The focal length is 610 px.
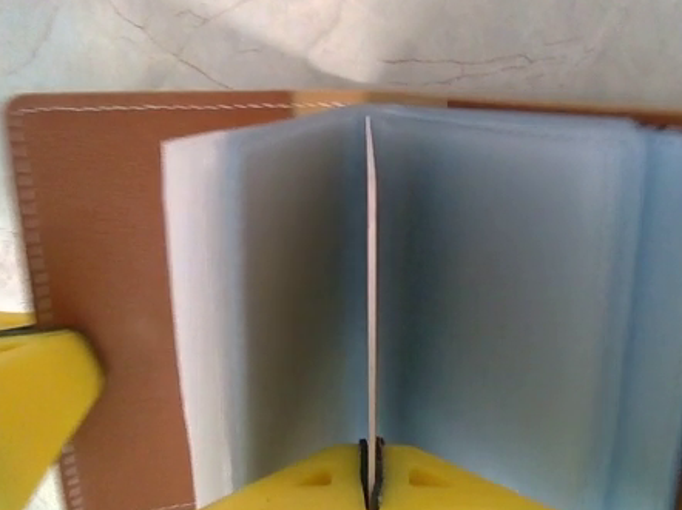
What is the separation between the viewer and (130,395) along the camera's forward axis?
144mm

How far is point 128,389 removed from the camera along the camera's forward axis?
0.143m

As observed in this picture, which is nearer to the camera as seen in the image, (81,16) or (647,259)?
(647,259)

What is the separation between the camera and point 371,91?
128 mm

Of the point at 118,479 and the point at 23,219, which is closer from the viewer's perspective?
the point at 23,219

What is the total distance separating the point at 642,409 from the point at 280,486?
0.205 ft

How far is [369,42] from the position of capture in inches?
4.92

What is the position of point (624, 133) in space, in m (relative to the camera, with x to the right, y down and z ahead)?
(0.043, -0.019, 0.091)

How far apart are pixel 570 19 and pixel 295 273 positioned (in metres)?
0.064

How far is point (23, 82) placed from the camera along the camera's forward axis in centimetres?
20.5

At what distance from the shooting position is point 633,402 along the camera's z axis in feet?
0.327

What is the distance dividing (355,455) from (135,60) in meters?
0.132

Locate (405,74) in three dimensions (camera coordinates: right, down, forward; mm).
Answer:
(13, -37, 122)

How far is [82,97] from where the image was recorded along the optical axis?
0.123 m

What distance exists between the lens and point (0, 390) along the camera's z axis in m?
0.116

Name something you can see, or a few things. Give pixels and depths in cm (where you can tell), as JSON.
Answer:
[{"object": "card holder", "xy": [108, 265], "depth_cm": 13.4}, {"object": "thin whitish sheet", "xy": [371, 281]}]

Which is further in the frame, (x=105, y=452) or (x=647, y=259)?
(x=105, y=452)

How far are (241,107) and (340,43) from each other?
25 millimetres
